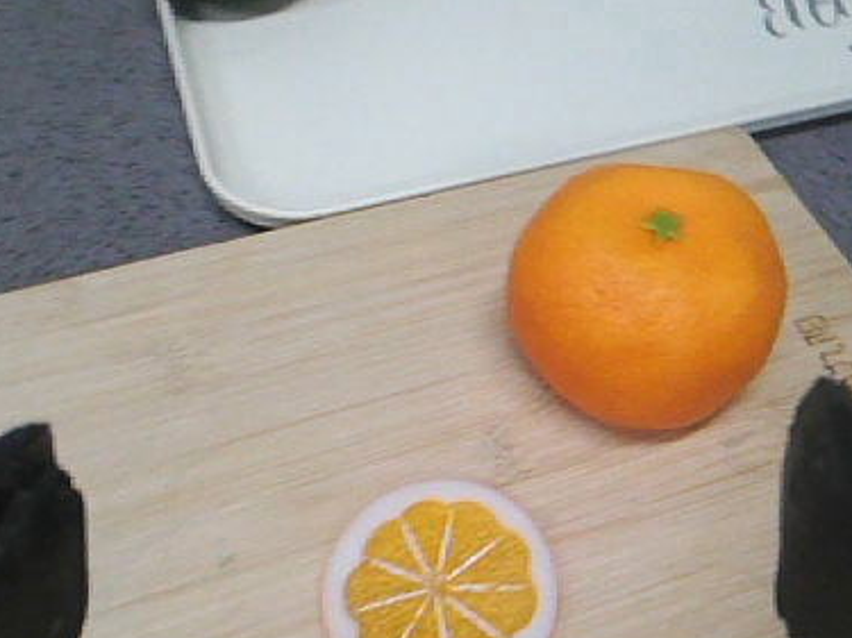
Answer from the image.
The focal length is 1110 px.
Q1. For a 0.029 m opening, is the whole orange at 648,275 narrow enough? (Y/N)
A1. N

Q2. Estimate depth: the whole orange at 648,275. I need it in m.
A2. 0.28 m

